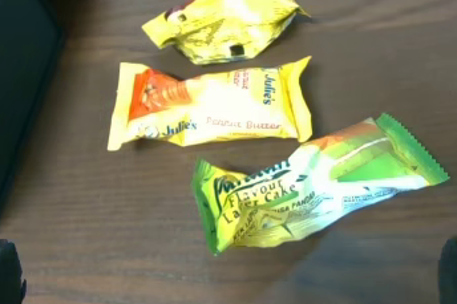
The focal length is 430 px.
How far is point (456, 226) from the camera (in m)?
0.205
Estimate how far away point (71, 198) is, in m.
0.253
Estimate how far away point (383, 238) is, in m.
0.208
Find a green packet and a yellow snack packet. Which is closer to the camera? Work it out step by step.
Green packet: pixel (263, 209), depth ≈ 20.2 cm
Yellow snack packet: pixel (237, 104), depth ≈ 25.2 cm
Depths: 20.2 < 25.2
Closer to the camera: green packet
